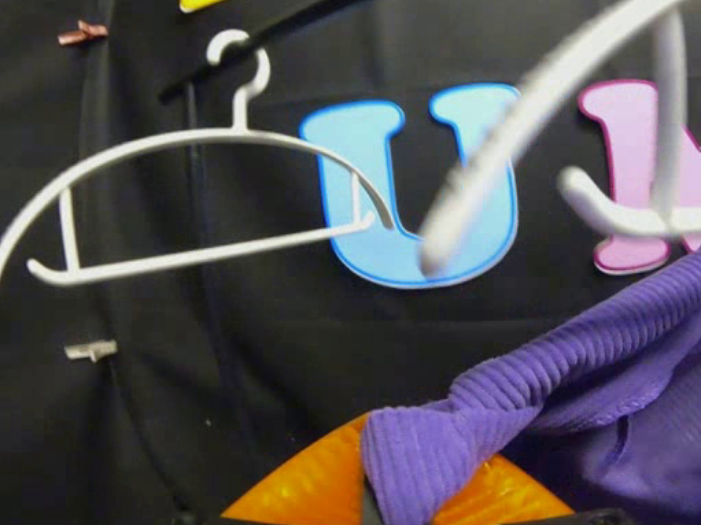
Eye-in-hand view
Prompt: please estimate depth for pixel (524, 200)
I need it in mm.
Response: Approximately 560 mm.

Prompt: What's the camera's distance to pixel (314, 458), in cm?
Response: Close to 11.3 cm.

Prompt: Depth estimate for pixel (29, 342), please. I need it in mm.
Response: 663 mm.

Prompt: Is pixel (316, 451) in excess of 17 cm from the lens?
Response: No

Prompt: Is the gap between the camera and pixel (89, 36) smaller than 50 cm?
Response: No

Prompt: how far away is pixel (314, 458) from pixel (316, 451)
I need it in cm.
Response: roughly 0.3 cm

